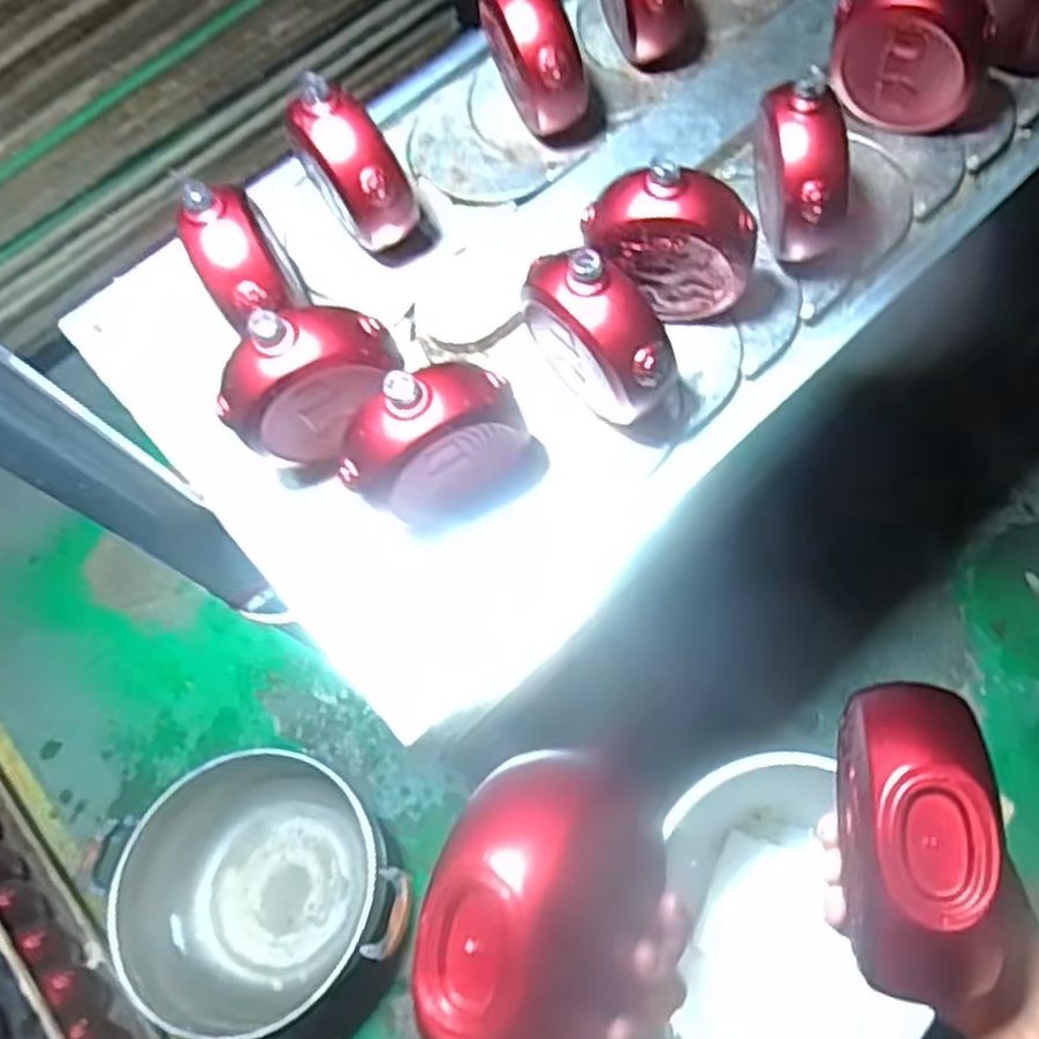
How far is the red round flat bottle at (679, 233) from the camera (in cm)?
71.4
